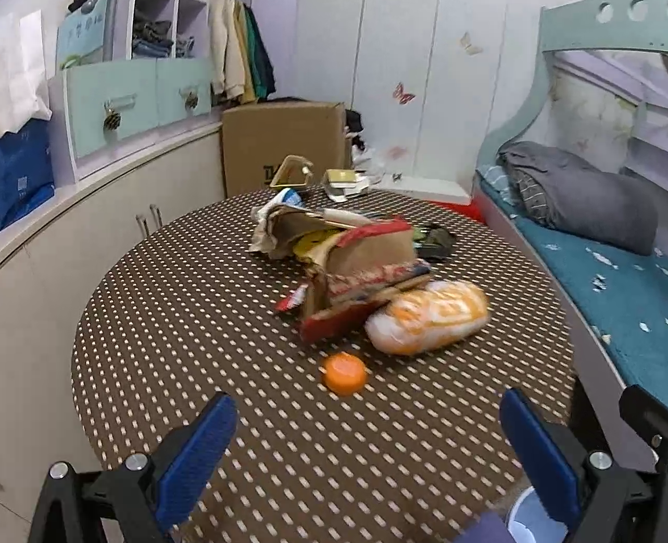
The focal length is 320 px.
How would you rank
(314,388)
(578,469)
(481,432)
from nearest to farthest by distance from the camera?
(578,469)
(481,432)
(314,388)

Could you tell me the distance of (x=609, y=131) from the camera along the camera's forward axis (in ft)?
4.550

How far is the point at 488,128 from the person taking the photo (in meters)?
1.589

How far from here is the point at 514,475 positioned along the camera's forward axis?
0.149m

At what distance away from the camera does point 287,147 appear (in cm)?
111.3

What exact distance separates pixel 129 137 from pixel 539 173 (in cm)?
161.9

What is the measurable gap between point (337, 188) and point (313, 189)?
0.067 m

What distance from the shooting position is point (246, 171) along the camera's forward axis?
3.846 feet

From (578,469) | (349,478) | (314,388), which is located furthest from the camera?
(314,388)

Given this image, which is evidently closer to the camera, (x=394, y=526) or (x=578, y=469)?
(x=578, y=469)

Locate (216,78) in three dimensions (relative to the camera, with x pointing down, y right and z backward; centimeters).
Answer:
(-79.4, -49.8, -108.0)

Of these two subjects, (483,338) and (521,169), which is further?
(521,169)

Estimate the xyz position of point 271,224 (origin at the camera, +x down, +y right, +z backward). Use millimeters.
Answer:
(-47, -62, -313)

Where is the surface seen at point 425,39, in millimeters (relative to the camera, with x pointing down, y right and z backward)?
(-1293, 452, -1367)

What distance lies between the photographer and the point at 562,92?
135.5 centimetres

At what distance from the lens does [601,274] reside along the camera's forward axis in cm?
89.9

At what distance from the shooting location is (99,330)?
0.260 metres

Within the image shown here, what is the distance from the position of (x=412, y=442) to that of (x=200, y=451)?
0.471 ft

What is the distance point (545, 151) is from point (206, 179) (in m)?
1.703

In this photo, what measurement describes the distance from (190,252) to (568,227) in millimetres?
1456

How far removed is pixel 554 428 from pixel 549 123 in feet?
6.927

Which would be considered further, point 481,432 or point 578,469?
point 481,432

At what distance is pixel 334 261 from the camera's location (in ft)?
0.748
